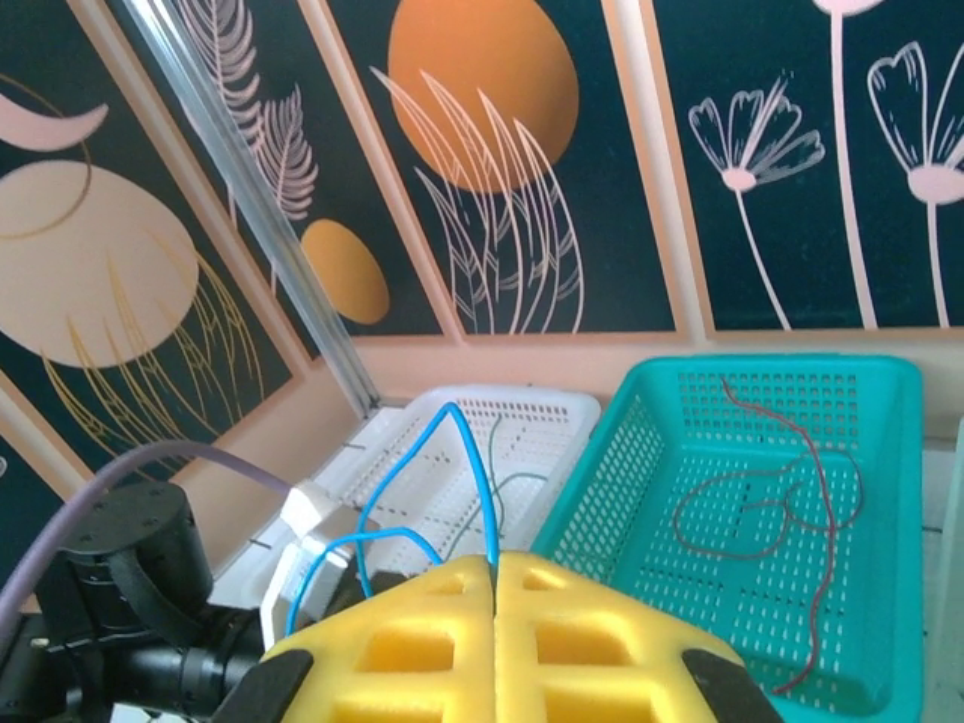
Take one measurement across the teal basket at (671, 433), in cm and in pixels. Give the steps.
Physical size ≈ 26.7 cm
Edge pixels: (536, 538), (921, 538)
Size in pixels = 921 − 536 = 385 px
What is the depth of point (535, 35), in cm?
55.9
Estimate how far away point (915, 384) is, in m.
0.49
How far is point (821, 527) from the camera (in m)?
0.52
